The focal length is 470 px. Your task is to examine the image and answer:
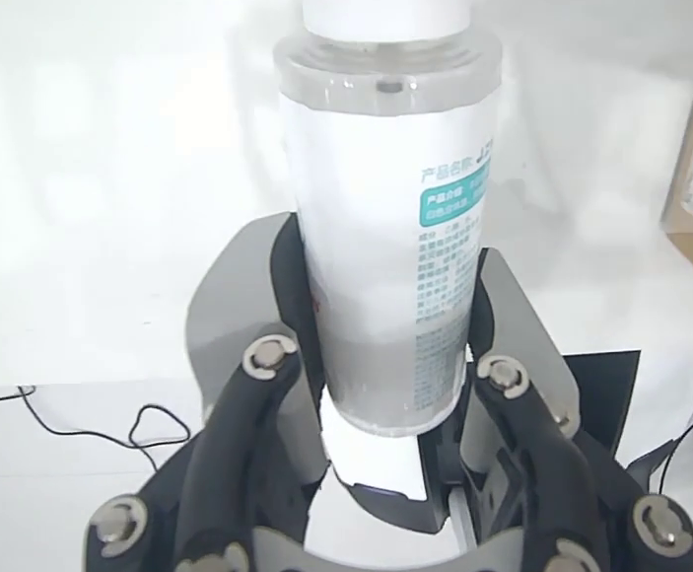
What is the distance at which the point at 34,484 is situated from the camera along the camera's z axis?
1.39 metres

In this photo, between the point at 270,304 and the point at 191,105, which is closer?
the point at 270,304

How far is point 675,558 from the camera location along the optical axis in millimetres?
64

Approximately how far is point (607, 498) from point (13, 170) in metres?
0.19

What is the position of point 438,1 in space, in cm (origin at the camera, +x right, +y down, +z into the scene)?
(1.4, -4.3, 6.8)

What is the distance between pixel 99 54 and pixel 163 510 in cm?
12.2

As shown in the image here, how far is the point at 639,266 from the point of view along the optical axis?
0.17 metres

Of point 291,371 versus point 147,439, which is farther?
point 147,439

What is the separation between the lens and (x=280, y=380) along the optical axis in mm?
89

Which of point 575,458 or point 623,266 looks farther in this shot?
point 623,266

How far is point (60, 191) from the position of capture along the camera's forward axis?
0.531 feet

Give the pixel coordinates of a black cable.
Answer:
(73, 433)

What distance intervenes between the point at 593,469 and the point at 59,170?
171 millimetres

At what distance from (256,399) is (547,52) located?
122 millimetres

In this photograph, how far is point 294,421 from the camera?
93 millimetres

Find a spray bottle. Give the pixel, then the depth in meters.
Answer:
(386, 180), 0.080 meters

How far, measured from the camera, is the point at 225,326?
0.339 feet

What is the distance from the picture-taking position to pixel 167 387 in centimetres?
115.8

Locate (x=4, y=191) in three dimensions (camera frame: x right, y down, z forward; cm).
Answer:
(-11.4, -3.1, 16.2)

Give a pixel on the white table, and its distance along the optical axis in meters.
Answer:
(27, 131), 0.149 meters
